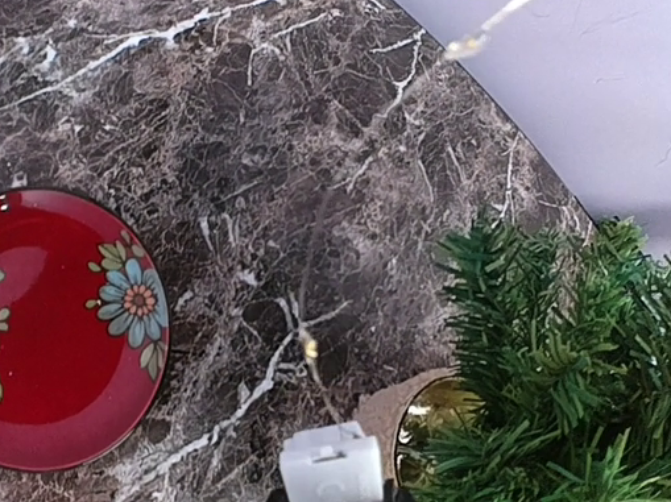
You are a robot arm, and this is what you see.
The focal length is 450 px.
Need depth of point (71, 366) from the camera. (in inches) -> About 8.4 in.
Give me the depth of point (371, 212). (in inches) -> About 14.3 in.
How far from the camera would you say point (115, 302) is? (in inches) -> About 9.3 in.
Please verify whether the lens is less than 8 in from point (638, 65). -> No.
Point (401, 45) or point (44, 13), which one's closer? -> Point (44, 13).
